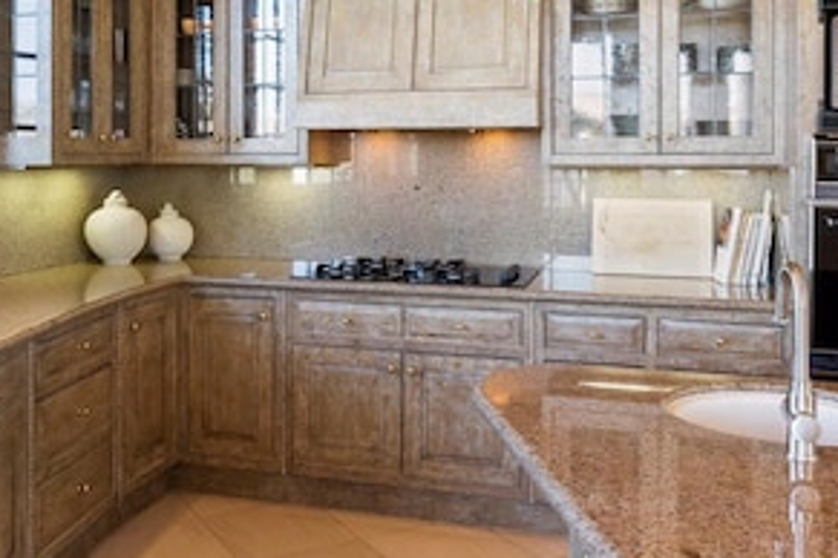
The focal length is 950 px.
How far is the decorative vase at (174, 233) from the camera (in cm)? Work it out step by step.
Endpoints: (171, 203), (171, 263)
Real size ≈ 26.8 cm
Size in pixels = 263 - 203 = 60 px
Depth = focal length · real size / size in pixels = 950 · 26.8 / 60 = 424.3 cm
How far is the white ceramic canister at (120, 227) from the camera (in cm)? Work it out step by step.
Endpoints: (92, 210), (139, 256)
Real size ≈ 28.1 cm
Size in pixels = √((139 - 92)² + (256 - 210)²) = 66 px
Depth = focal length · real size / size in pixels = 950 · 28.1 / 66 = 404.5 cm
